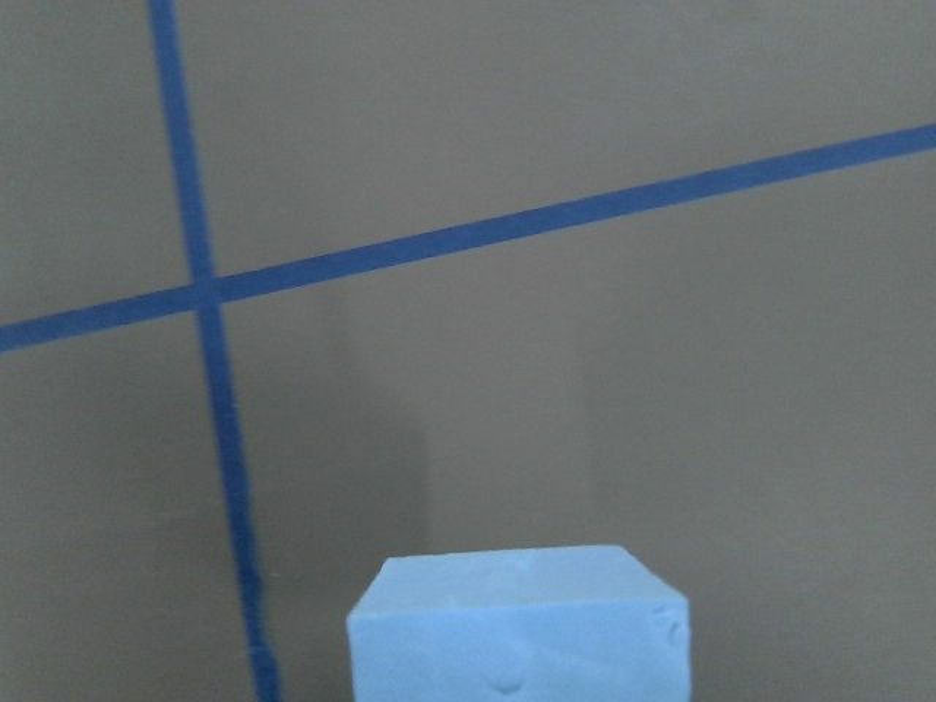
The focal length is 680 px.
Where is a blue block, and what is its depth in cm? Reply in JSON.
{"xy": [531, 625], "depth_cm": 14.0}
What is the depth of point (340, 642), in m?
0.25
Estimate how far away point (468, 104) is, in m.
0.27
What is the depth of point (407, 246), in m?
0.26
